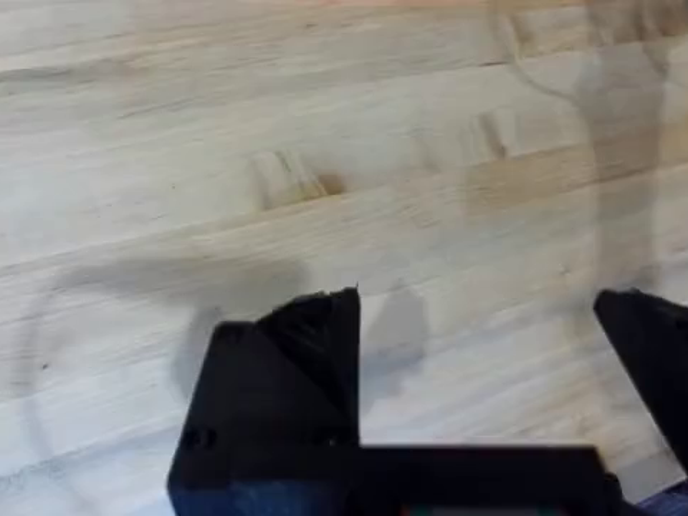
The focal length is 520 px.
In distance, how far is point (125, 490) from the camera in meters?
0.382

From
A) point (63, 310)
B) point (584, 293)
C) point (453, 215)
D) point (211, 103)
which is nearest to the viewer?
point (63, 310)

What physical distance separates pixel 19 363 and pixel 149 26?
269 mm

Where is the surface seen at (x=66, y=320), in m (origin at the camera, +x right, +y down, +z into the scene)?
(-0.199, 0.045, 0.382)

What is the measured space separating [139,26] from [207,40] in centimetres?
5.1

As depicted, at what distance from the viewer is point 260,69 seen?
1.427 ft

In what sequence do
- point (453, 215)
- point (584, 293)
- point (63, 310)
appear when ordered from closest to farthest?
point (63, 310), point (453, 215), point (584, 293)

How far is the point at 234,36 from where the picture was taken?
43.1 centimetres

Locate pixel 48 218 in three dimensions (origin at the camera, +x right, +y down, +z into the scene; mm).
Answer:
(-214, -28, 384)

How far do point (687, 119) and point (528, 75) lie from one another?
0.659ft

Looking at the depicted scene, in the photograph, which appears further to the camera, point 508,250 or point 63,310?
point 508,250

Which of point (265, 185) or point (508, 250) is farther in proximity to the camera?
point (508, 250)

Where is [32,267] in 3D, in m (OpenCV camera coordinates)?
(-0.222, 0.007, 0.379)

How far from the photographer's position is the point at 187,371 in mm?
401

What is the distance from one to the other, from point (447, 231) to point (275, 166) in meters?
0.162

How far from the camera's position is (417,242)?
1.509 feet

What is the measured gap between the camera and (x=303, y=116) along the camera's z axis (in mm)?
441

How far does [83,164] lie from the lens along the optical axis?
1.291ft

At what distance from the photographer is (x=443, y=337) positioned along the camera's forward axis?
459 mm

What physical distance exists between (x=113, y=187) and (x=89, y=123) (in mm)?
50

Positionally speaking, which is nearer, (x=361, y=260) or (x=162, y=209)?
(x=162, y=209)

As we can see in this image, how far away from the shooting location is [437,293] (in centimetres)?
46.1

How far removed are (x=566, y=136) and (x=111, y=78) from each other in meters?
0.412
